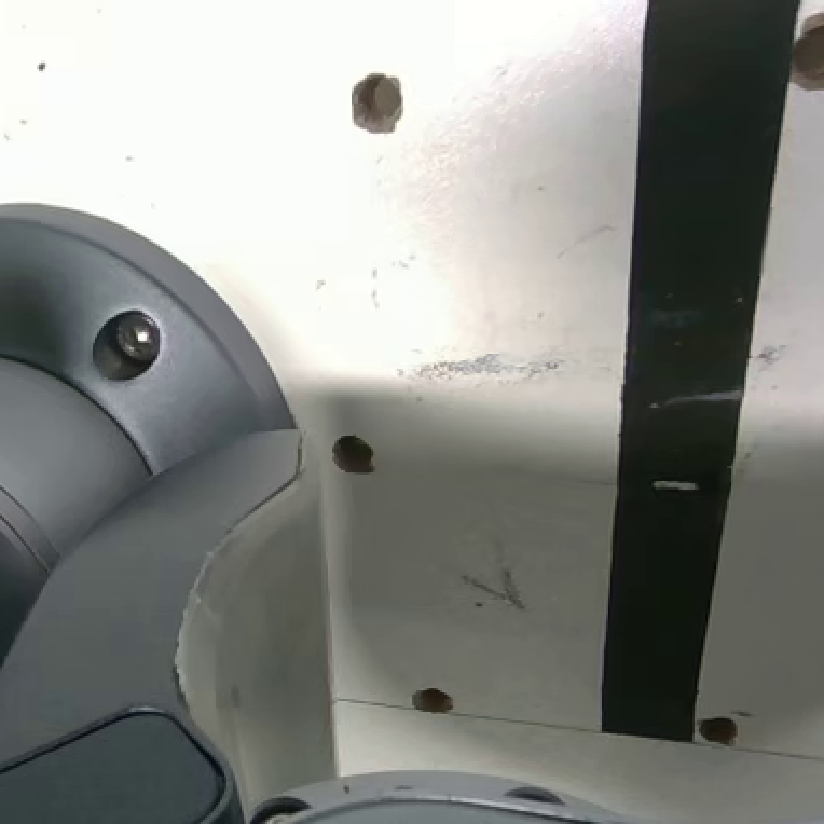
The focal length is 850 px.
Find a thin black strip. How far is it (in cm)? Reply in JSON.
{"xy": [717, 55], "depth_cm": 12.0}
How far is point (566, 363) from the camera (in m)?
0.15
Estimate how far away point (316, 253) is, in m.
0.15
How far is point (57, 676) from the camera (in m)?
0.08
